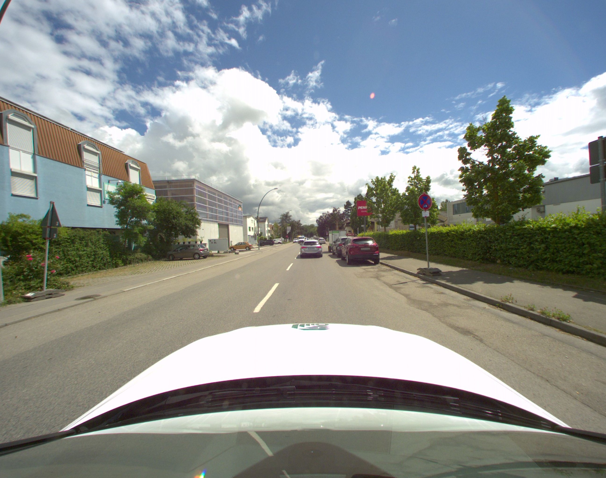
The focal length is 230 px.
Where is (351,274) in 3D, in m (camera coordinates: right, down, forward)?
(1.91, 1.55, 9.72)

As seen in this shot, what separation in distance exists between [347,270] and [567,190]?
161 feet

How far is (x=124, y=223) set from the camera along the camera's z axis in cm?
1830

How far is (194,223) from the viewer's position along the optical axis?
24389mm

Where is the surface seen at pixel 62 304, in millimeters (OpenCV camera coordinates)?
(-6836, 1858, 6329)

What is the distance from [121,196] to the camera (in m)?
18.3

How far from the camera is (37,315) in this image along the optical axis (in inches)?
215

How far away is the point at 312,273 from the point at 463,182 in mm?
7107

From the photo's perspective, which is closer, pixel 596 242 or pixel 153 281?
pixel 596 242

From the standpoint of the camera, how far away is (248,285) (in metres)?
7.83

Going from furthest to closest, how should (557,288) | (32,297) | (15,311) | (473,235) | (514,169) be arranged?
(473,235), (514,169), (32,297), (15,311), (557,288)

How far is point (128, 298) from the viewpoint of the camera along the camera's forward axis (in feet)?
22.4

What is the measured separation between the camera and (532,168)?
8.28 meters

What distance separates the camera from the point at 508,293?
5296 millimetres

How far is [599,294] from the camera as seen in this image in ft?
15.7

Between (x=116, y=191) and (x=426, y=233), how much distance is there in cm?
2714

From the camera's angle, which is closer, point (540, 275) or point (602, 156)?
point (602, 156)

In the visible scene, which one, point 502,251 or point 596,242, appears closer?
point 596,242

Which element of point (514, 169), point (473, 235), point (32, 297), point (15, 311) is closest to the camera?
point (15, 311)

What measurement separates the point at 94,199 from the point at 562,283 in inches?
1140

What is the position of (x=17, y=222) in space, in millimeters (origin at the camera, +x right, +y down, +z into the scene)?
(-15895, -840, 12434)

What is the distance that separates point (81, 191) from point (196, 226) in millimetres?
9049

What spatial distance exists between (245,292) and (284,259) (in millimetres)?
10990
